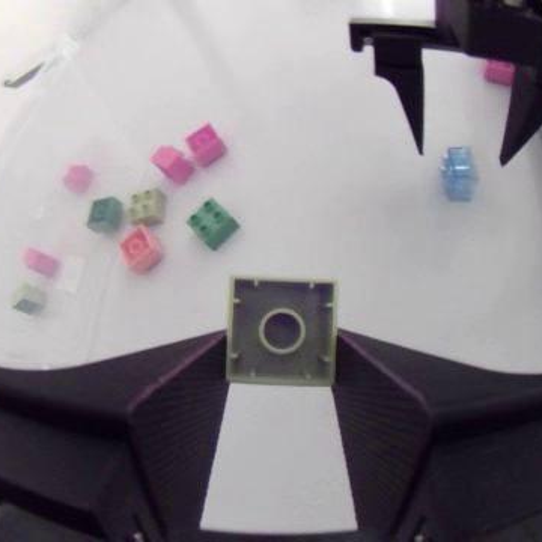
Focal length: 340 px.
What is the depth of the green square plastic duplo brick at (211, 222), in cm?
29.0
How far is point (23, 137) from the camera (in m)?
0.185
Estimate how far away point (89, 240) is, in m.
0.342
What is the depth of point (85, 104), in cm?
25.1
